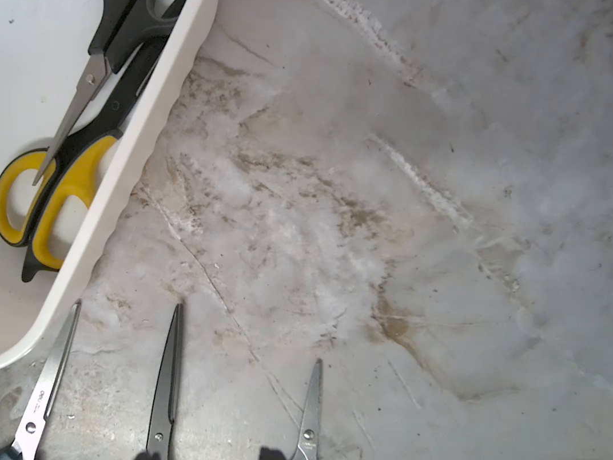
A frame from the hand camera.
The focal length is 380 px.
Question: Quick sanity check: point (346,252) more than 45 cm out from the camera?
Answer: No

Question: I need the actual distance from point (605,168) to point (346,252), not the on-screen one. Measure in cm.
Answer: 13.3

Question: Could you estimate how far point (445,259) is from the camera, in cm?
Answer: 23.3

